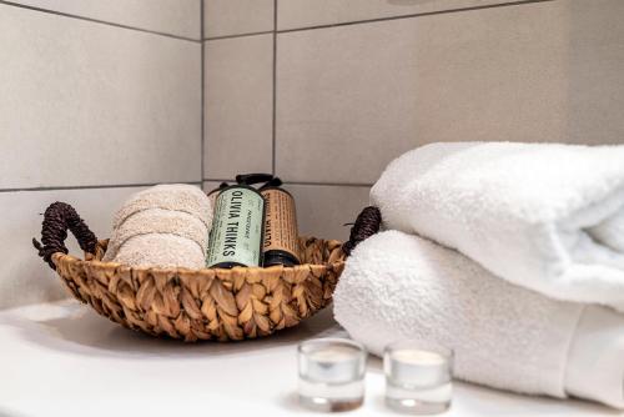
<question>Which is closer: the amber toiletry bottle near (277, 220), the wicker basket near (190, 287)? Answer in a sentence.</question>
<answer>For the amber toiletry bottle near (277, 220) versus the wicker basket near (190, 287), closer to the camera is the wicker basket.</answer>
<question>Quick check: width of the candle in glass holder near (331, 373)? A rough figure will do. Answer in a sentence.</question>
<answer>The candle in glass holder near (331, 373) measures 6cm across.</answer>
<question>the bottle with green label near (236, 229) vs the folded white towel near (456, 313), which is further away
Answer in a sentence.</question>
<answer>Between the bottle with green label near (236, 229) and the folded white towel near (456, 313), the one lying at greater depth is the bottle with green label.</answer>
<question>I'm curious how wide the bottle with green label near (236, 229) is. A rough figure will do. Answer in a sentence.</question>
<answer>A gripper closing on the bottle with green label near (236, 229) needs an opening of about 6cm.</answer>
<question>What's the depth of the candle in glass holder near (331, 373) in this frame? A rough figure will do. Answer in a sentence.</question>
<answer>The distance from the camera to the candle in glass holder near (331, 373) comes out to 94cm.</answer>
